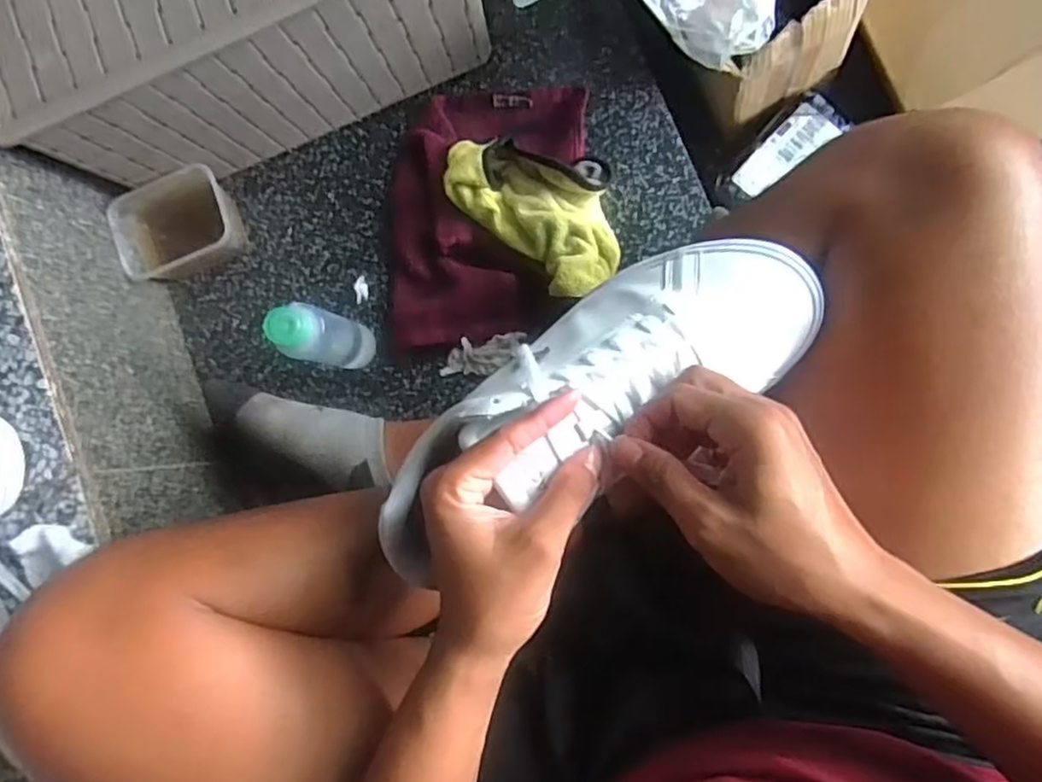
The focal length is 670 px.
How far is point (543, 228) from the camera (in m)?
0.553
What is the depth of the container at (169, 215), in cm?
62.7
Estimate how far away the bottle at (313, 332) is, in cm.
56.1
